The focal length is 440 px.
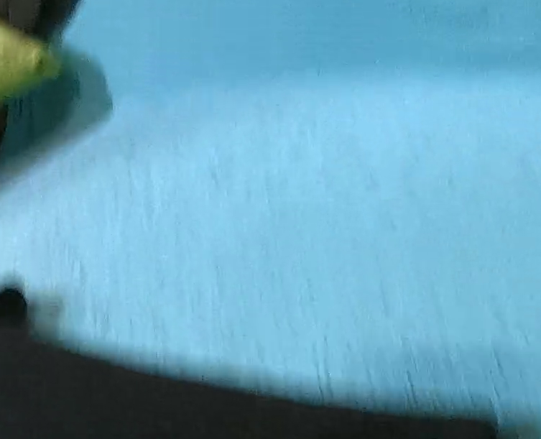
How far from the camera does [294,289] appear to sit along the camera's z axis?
9.73 inches

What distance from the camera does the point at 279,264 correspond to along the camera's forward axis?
26.8 cm

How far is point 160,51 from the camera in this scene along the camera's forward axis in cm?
64.2

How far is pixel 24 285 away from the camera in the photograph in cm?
33.8

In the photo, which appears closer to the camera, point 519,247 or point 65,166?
point 519,247

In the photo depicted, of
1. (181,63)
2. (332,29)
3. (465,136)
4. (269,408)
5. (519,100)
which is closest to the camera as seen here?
(269,408)

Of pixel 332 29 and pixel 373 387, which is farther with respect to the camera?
pixel 332 29

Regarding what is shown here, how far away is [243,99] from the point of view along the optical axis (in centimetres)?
57.1

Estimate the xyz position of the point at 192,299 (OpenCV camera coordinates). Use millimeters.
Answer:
(-48, 47, 262)

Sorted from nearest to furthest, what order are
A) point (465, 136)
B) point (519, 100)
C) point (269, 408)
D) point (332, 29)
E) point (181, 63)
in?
point (269, 408), point (465, 136), point (519, 100), point (332, 29), point (181, 63)

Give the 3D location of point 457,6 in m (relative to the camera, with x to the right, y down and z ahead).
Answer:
(0.198, -0.265, 0.448)

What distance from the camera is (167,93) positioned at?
2.195 feet

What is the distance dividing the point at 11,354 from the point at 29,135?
0.695 m

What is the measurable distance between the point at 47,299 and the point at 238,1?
0.448 meters

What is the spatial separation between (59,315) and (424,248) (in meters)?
0.250

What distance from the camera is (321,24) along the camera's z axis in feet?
1.734

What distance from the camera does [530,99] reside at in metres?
0.414

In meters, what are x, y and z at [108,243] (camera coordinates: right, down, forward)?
(-0.133, 0.013, 0.348)

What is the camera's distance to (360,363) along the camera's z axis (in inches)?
7.68

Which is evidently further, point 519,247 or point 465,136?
point 465,136

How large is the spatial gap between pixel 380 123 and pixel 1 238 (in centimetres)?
41.9

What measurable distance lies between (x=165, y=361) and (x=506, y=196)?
24.2cm

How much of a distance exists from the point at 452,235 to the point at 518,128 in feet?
0.604
